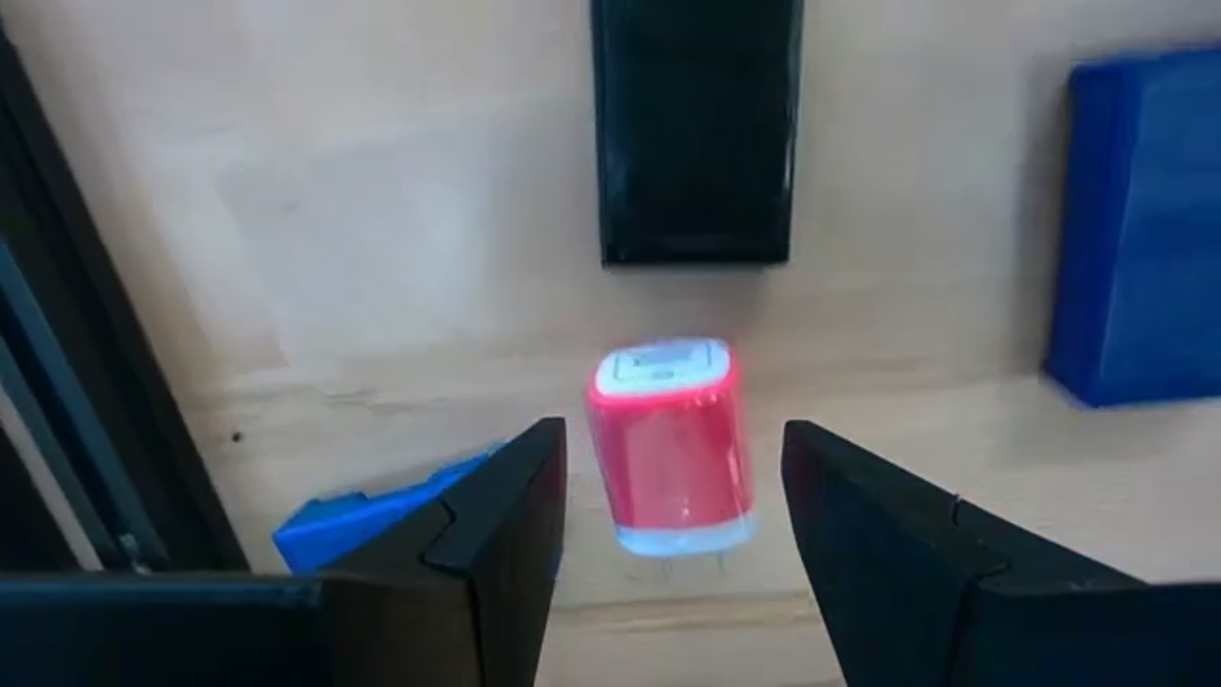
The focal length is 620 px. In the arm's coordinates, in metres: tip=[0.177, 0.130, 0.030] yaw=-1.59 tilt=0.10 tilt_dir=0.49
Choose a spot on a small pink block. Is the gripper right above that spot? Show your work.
Small pink block: pixel (668, 449)
Spot straight below the gripper: (671, 449)
Error right in the image ≈ -0.001 m
Error up in the image ≈ 0.000 m
Image right, in the arm's axes = (cos(yaw), sin(yaw)) = (cos(-1.59), sin(-1.59)) = (-0.019, -1.000)
Image up, in the arm's axes = (-sin(yaw), cos(yaw)) = (1.000, -0.019)
Move = error right · image right + error up · image up = -0.001 · (-0.019, -1.000) + 0.000 · (1.000, -0.019) = (0.000, 0.001) m
Target = tip + move = (0.177, 0.130) + (0.000, 0.001) = (0.177, 0.131) m
Distance to move = √(0.000² + 0.001²) = 0.001 m
Lined up (within 0.02 m)? 0.001 < 0.02, so yes
